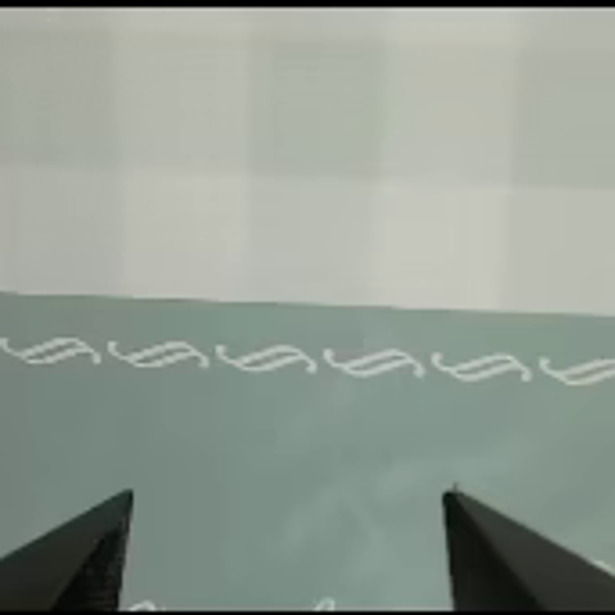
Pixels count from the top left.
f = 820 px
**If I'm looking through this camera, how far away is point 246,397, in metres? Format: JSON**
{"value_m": 0.289}

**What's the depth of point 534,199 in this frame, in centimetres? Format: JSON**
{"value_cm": 27.7}

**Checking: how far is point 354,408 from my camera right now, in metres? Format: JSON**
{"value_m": 0.291}

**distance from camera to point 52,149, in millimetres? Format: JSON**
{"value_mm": 267}

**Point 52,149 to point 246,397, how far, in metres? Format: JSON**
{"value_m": 0.105}

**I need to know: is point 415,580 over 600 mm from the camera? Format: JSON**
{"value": false}

